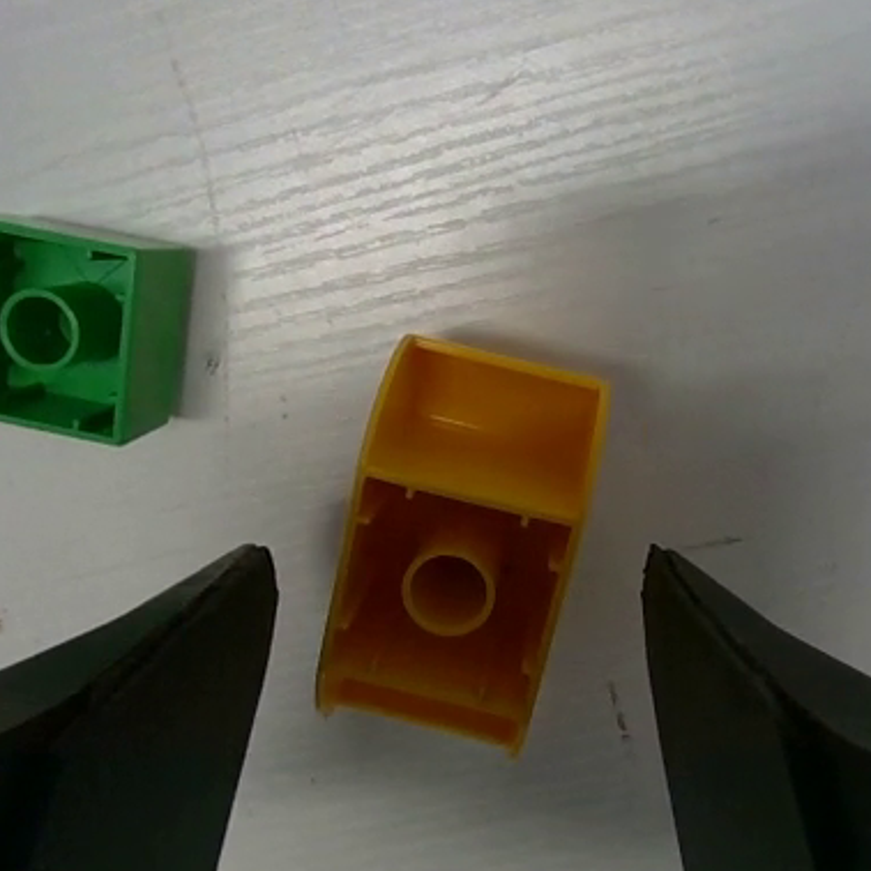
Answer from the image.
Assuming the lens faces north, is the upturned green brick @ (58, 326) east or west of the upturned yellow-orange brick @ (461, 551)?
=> west
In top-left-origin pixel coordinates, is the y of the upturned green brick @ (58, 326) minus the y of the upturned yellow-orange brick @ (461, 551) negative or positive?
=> negative
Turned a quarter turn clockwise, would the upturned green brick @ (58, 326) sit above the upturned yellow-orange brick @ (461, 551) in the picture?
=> yes
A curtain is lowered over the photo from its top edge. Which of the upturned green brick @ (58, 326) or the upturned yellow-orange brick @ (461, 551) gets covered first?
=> the upturned green brick
